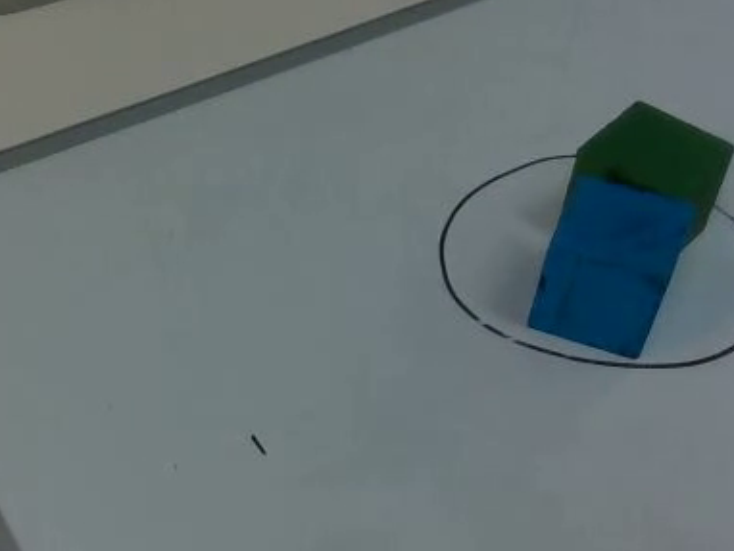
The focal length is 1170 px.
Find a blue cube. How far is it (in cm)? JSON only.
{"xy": [621, 237], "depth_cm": 48.2}
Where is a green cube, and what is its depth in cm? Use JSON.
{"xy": [650, 150], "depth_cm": 51.6}
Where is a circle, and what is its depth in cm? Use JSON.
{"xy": [496, 235], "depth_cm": 56.3}
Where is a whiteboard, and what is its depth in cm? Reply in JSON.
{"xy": [394, 532], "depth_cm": 45.5}
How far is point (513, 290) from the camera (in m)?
0.538
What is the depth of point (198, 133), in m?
0.626
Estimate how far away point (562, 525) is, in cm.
45.5
